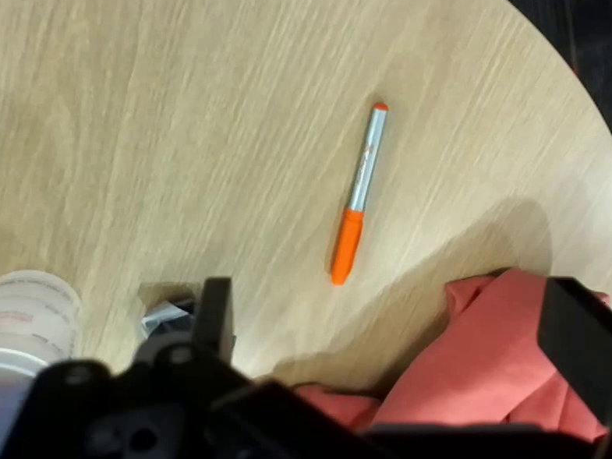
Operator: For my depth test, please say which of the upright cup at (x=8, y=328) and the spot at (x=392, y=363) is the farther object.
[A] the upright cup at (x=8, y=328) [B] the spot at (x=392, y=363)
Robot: B
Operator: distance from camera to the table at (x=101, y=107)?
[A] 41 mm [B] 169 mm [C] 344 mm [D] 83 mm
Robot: C
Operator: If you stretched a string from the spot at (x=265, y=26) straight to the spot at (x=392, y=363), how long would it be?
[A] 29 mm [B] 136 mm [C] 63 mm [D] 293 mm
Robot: D
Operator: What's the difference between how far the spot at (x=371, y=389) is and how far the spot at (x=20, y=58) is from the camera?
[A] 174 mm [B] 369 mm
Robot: A
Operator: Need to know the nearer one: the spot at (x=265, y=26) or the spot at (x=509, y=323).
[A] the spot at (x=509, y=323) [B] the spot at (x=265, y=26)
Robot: B
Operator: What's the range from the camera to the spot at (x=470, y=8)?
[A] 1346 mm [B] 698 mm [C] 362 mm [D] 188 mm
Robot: C
